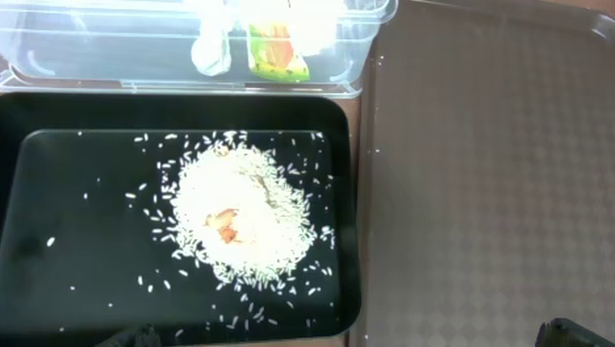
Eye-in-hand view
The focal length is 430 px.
> quick q: the spot at pixel (389, 124) under 600 mm from the cam? True or false?
True
> Which one is less deep in the scene, the spot at pixel (178, 79) or the spot at pixel (351, 277)?
The spot at pixel (351, 277)
> What is the true 3D distance from the spot at pixel (338, 154) to the spot at pixel (373, 291)?
~117 mm
> How much is the distance from the spot at pixel (351, 277) to the spot at pixel (178, 79)?
~225 mm
> What depth would a depth sensor at the camera report for the spot at pixel (373, 291)?
~327 mm
> Give the 3D distance separating the spot at pixel (125, 153) and the spot at pixel (37, 100).
~72 mm
